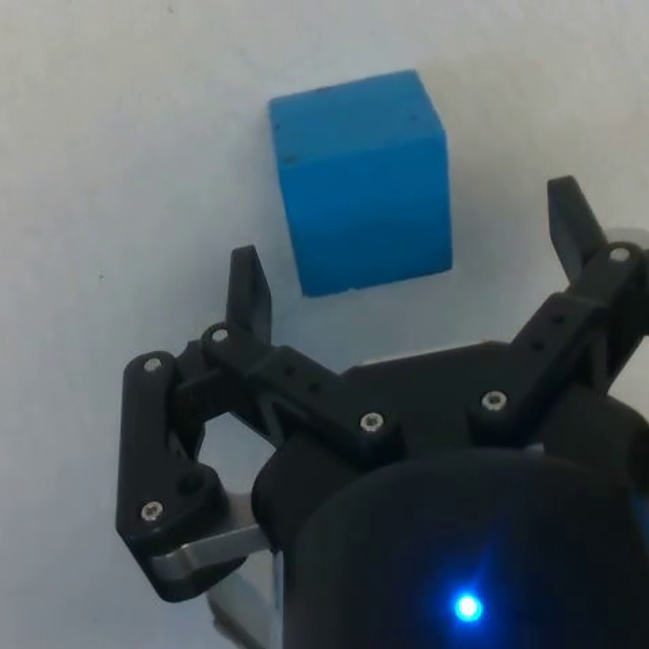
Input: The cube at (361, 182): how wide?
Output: 4.6 centimeters.
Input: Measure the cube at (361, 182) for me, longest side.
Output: 6.5 centimeters.
